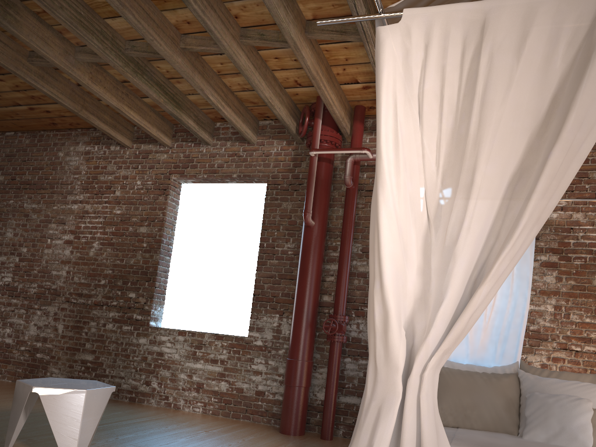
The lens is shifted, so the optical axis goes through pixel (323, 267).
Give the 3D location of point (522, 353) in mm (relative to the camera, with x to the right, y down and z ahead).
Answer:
(1829, 785, 4701)

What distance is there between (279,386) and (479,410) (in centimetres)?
263

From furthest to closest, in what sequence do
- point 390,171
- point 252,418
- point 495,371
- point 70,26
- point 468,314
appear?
point 252,418, point 70,26, point 495,371, point 390,171, point 468,314

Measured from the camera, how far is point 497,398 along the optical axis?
3.24 m

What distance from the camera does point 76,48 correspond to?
4872 millimetres

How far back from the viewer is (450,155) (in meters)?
1.66

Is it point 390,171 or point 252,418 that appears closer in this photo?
point 390,171

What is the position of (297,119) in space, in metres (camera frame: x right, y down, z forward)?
(-0.29, -1.61, 5.56)

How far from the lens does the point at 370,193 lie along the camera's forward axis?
5410 millimetres

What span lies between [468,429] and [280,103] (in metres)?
3.55

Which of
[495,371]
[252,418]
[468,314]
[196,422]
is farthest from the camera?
[252,418]

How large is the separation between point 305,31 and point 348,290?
8.13ft

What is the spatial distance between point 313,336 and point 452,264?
369 centimetres

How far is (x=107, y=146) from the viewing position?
6.65m

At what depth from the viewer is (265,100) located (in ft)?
16.1

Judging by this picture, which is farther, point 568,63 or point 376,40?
point 376,40

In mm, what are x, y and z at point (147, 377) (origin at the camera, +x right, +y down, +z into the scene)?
(-2021, 1261, 5909)

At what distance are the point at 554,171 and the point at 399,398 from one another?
31.6 inches

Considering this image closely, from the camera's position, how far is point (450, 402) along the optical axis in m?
3.29

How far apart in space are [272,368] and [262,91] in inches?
110

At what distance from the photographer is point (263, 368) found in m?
5.48

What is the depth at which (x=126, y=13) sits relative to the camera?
3.86 meters

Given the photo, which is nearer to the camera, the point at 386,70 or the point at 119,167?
the point at 386,70
